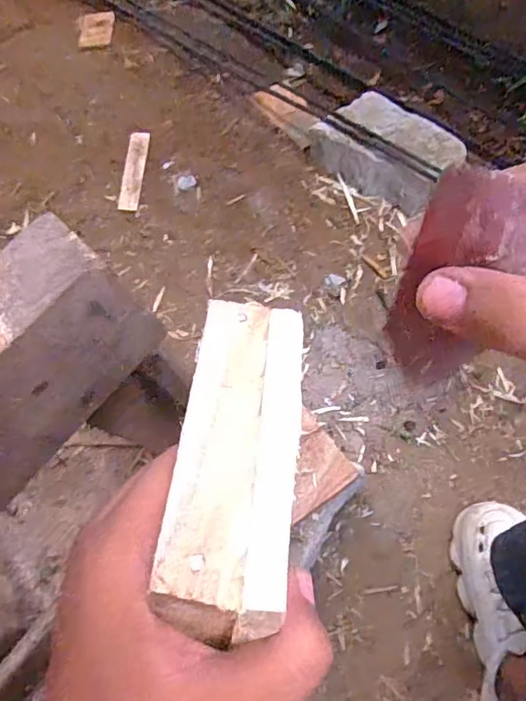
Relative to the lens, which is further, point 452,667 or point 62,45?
point 62,45

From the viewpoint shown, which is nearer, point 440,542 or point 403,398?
point 440,542

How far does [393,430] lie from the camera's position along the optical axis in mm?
715

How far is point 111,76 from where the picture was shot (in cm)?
97.2

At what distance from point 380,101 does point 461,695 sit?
2.657 ft

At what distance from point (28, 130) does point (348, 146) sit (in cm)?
53.2

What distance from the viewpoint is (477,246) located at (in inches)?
6.73

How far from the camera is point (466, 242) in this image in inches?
6.73

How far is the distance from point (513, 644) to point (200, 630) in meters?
0.488

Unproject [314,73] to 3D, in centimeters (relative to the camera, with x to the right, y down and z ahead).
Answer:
(9.2, -49.6, 98.4)

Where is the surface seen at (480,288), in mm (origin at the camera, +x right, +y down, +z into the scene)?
(67, -19, 169)

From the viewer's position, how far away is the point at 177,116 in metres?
0.949

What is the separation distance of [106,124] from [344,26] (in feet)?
1.570

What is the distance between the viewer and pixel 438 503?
2.228ft

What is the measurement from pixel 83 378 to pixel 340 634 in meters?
0.477

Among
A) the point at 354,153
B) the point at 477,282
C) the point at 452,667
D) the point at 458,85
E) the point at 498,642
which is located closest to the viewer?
the point at 477,282

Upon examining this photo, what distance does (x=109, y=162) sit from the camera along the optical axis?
3.010 feet

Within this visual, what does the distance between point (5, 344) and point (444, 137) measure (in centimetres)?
76.0

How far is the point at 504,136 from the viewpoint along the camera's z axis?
916 millimetres

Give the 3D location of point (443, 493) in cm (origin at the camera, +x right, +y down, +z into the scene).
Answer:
(22.4, 17.7, 68.4)

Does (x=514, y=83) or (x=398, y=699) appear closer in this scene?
(x=398, y=699)

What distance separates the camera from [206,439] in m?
0.183

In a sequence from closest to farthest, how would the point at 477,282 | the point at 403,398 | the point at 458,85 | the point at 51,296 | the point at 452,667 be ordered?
the point at 477,282, the point at 51,296, the point at 452,667, the point at 403,398, the point at 458,85
